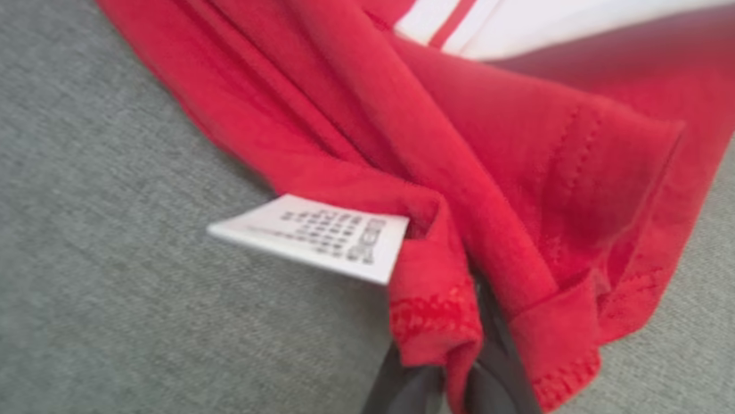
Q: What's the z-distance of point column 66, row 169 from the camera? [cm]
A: 11.6
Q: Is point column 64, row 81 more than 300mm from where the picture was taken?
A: No.
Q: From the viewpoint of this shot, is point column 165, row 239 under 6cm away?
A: No.
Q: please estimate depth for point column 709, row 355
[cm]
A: 11.5
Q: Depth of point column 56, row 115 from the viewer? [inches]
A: 4.8
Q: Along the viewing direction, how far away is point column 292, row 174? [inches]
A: 4.5
